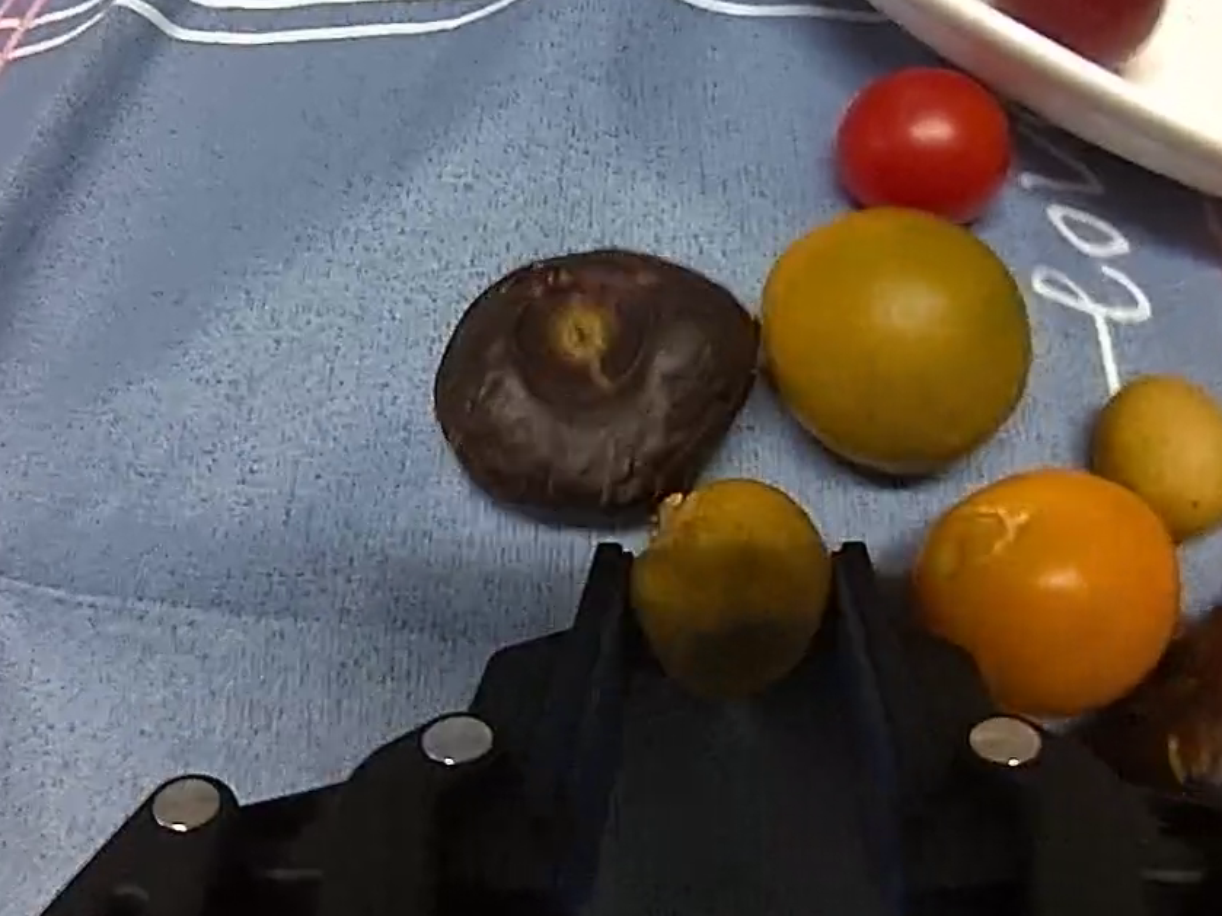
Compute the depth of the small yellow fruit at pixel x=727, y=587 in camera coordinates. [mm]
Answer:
From the lens, the small yellow fruit at pixel x=727, y=587 is about 107 mm away.
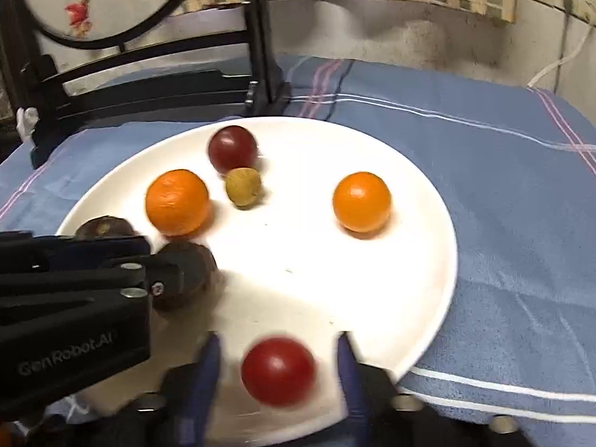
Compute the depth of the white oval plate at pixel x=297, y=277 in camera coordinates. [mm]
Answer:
From the lens, the white oval plate at pixel x=297, y=277 is about 192 mm away.
